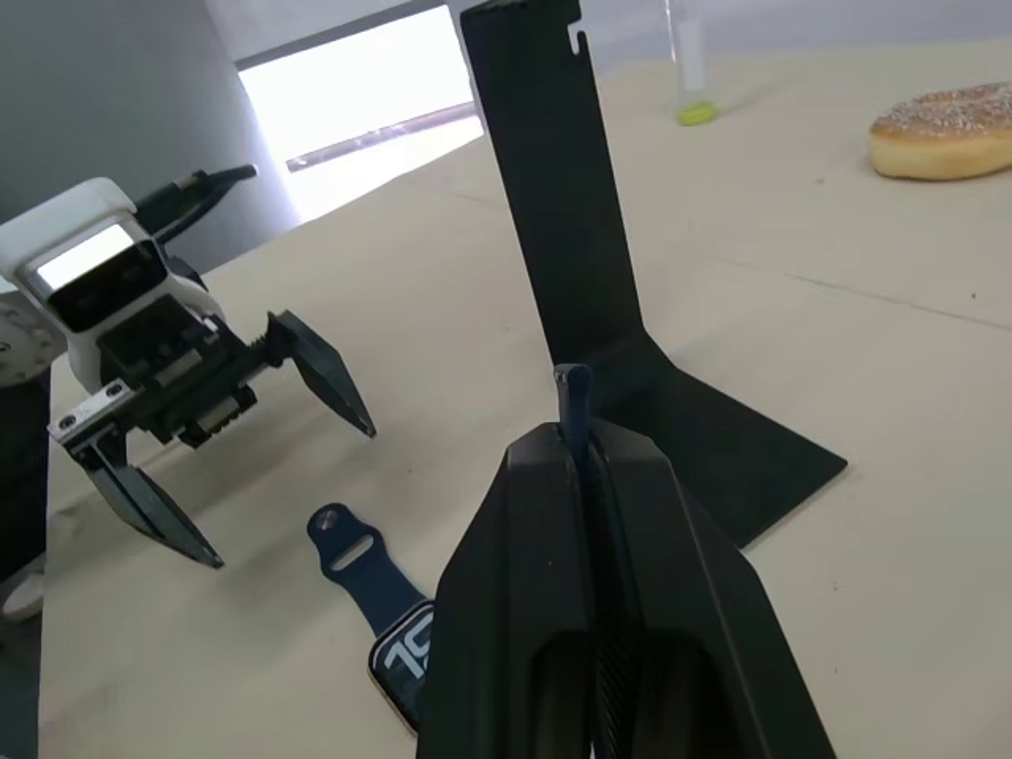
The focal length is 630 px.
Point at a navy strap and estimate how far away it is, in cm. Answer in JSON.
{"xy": [385, 593], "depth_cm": 24.0}
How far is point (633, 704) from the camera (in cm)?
6.2
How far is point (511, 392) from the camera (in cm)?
32.5
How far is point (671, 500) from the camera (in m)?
0.070
